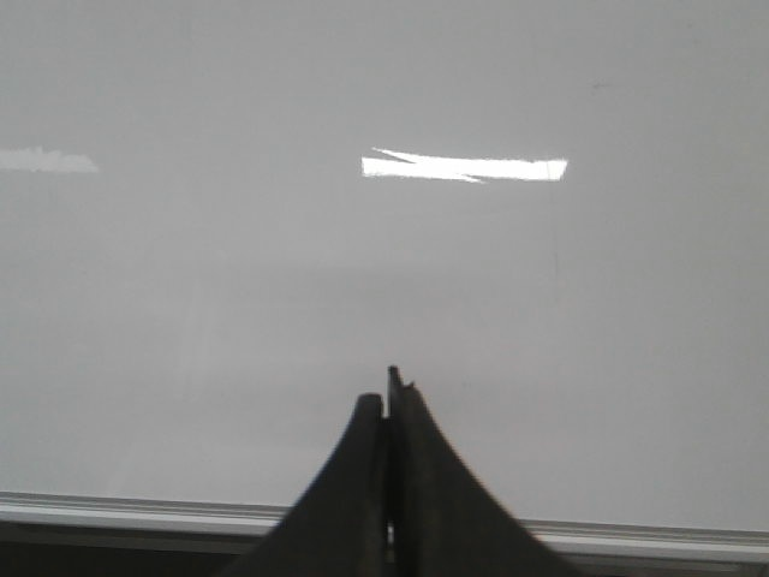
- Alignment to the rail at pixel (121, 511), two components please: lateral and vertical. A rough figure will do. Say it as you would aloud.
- Left: six inches, down: eight inches.
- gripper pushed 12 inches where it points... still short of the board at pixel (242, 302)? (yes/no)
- No.
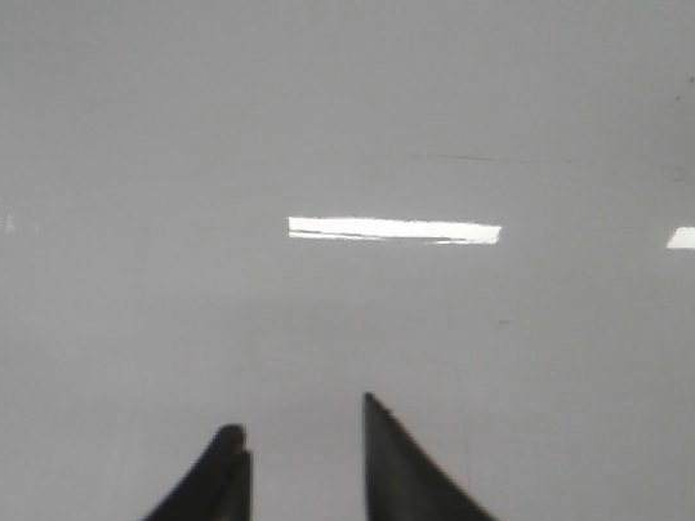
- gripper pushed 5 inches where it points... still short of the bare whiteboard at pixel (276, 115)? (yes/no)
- Yes.
